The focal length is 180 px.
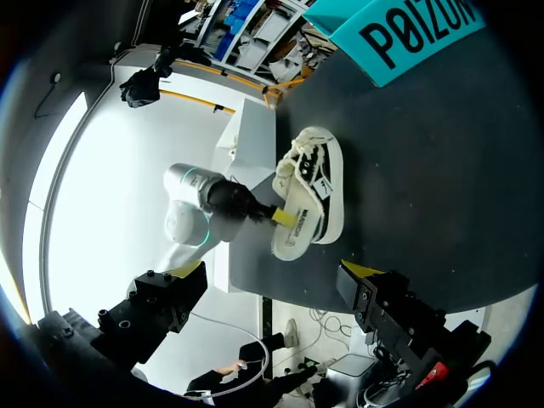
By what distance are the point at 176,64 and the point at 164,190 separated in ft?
4.975

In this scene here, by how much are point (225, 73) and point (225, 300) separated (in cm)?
239.2

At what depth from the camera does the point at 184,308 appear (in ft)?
0.247

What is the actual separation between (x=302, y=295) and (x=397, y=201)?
0.910ft

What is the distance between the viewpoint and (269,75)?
7.204 feet

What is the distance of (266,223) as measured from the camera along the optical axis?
556 millimetres

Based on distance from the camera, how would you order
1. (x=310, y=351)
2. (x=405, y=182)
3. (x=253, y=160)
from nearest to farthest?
(x=405, y=182) → (x=253, y=160) → (x=310, y=351)

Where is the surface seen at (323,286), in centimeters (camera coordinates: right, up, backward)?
(9.9, -16.5, -31.7)

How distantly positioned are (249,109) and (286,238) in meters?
0.505

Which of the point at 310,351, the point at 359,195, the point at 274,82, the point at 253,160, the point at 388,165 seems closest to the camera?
the point at 388,165

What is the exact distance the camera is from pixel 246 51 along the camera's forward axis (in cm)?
152.6

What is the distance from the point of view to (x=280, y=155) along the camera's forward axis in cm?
56.2

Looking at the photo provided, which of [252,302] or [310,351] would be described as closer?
[310,351]

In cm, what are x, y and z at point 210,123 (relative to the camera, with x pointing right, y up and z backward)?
(-68.7, 86.0, -175.6)

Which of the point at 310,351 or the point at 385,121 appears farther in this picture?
the point at 310,351

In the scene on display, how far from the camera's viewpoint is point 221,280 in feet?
4.285

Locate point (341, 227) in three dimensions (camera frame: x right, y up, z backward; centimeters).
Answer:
(12.2, -4.5, -30.5)

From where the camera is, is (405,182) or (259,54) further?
(259,54)

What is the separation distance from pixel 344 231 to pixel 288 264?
18.1 cm

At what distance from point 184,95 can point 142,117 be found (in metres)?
0.647

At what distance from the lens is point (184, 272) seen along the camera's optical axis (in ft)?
0.280

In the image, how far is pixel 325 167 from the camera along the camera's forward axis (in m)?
0.322

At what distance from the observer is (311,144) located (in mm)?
330
